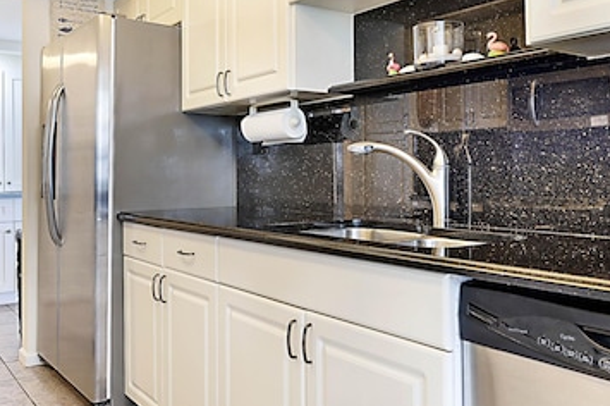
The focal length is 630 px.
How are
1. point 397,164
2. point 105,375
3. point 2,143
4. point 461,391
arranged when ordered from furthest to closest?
1. point 2,143
2. point 105,375
3. point 397,164
4. point 461,391

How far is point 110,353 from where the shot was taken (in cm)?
279

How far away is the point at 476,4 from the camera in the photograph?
78.7 inches

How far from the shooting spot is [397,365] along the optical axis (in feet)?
4.73

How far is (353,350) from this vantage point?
157cm

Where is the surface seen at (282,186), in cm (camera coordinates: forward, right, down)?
(287, -11, -8)

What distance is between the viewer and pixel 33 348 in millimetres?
3542

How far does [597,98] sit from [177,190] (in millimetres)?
1870

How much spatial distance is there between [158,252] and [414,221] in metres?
1.00

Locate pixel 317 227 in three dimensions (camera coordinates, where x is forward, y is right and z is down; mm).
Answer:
(2268, 40, 87)

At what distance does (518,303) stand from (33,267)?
3050 millimetres

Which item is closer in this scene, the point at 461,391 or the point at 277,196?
the point at 461,391

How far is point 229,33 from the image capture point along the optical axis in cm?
258

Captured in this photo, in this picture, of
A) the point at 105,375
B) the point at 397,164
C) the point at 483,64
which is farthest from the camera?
the point at 105,375

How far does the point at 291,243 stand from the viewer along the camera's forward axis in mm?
1726

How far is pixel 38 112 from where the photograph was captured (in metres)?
3.46

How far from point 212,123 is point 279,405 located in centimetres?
162

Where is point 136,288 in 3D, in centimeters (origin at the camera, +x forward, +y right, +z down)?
(267, -72, 36)

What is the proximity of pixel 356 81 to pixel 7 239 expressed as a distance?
392cm

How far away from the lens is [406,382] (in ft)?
4.66

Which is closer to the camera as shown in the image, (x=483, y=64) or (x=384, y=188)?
(x=483, y=64)

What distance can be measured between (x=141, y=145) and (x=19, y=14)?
2.35 metres

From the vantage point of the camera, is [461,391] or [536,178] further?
[536,178]
